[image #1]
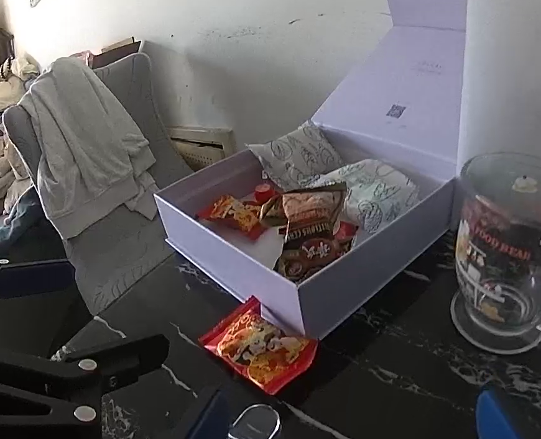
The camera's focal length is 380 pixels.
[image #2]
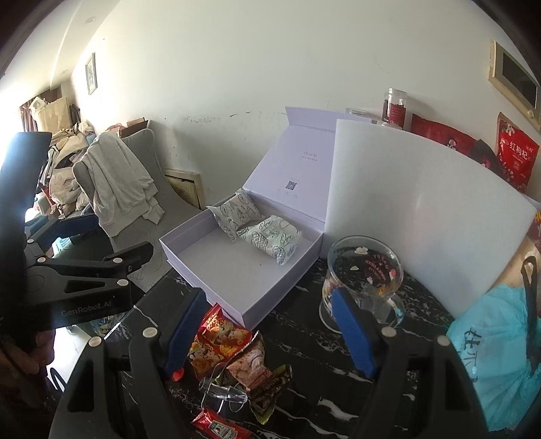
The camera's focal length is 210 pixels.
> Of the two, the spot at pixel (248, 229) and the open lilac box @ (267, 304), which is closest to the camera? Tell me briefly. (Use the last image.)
The open lilac box @ (267, 304), it seems.
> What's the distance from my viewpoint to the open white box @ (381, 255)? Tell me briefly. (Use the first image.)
Close to 11.0 inches.
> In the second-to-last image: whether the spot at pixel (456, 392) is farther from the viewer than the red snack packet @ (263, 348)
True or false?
false
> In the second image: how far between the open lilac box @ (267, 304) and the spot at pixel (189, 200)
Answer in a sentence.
The distance is about 36.2 inches.
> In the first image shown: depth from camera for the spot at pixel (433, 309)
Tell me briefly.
Depth: 10.6 inches.
